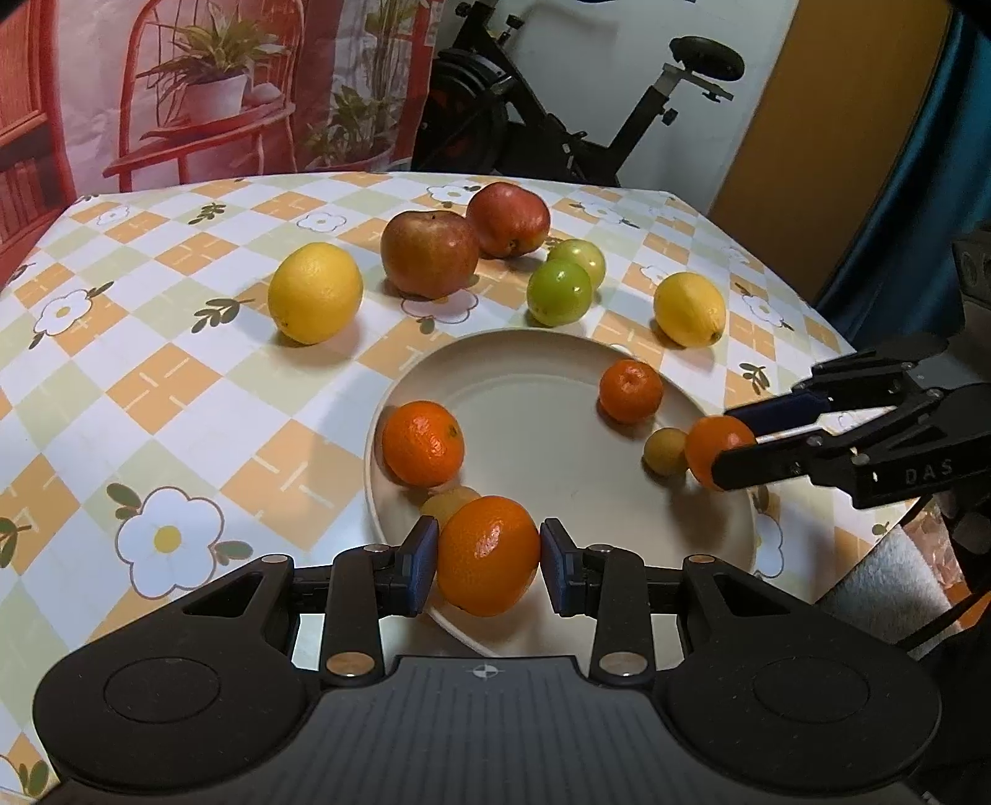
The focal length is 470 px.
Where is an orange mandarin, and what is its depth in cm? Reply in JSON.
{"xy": [488, 554], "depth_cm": 14.0}
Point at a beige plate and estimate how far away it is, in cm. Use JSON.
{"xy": [545, 403], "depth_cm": 26.4}
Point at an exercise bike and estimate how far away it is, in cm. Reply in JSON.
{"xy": [529, 105], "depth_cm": 112.7}
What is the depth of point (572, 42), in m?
1.140
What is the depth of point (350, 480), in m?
0.212
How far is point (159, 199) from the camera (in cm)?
36.3
